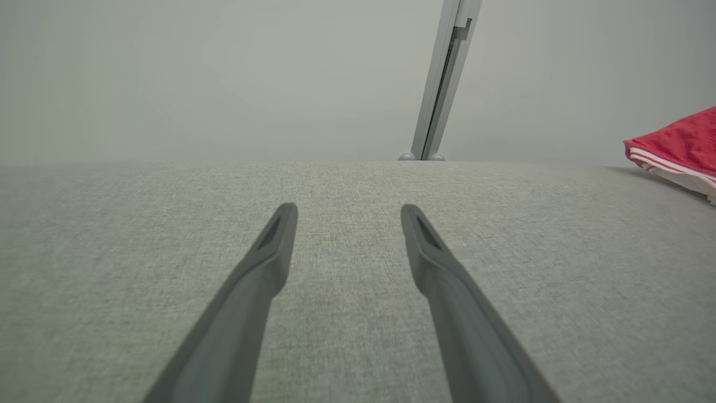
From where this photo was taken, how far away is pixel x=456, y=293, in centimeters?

Roughly 6.8 cm.

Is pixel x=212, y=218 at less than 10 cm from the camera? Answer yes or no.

no

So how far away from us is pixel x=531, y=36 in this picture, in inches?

That's 20.4 in.

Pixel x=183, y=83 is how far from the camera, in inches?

Somewhere near 18.8 in.

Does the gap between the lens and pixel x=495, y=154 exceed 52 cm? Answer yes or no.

yes

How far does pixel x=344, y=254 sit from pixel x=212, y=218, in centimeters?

~9.2 cm

